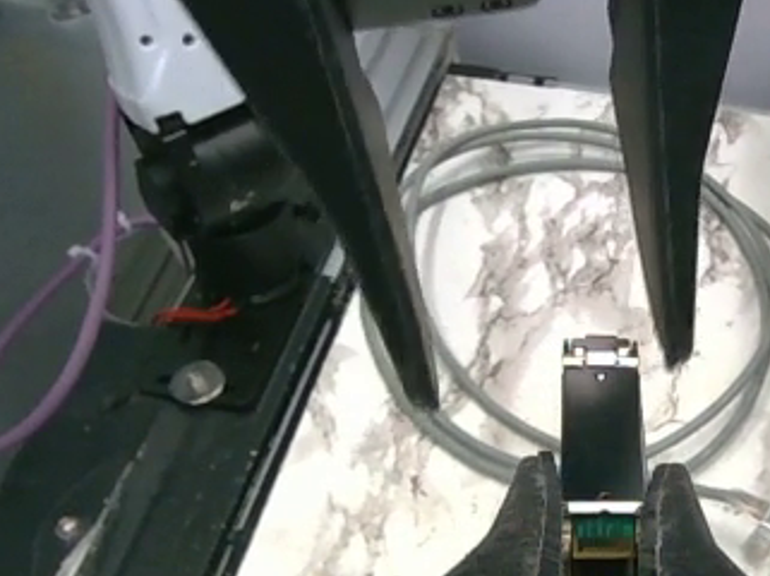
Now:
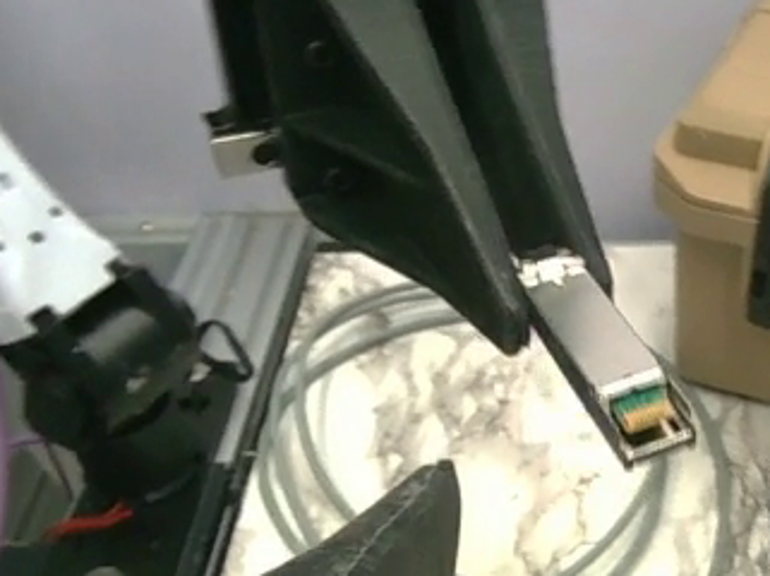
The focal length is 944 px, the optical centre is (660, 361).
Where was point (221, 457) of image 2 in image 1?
[328, 270]
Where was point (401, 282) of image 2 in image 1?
[532, 120]
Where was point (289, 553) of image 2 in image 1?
[380, 377]
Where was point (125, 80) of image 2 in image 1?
out of view
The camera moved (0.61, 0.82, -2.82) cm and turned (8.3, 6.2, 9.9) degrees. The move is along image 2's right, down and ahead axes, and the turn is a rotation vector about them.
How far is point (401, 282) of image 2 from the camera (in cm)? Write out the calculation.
Match in image 1: (532, 120)
Lens distortion: small
Without the rotation = (532, 120) rotated by (-8.3, -6.2, -9.9) degrees = (403, 291)
Disparity in y = 291 - 282 = 9 px, too small to triangulate
Depth ≈ 74.5 cm
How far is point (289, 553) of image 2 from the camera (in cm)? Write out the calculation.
Match in image 1: (380, 377)
Lens distortion: small
Without the rotation = (380, 377) rotated by (-8.3, -6.2, -9.9) degrees = (279, 578)
Disparity in y = 578 - 553 = 25 px
Pixels from centre = 578 - 361 = 217 px
Depth = (focal length · move down - pixels from centre · move ahead) / disparity = (944 · 0.82 - 217 · (-2.82)) / 25 = (774.08 - (-611.94)) / 25 = 1386.02 / 25 = 55.4 cm
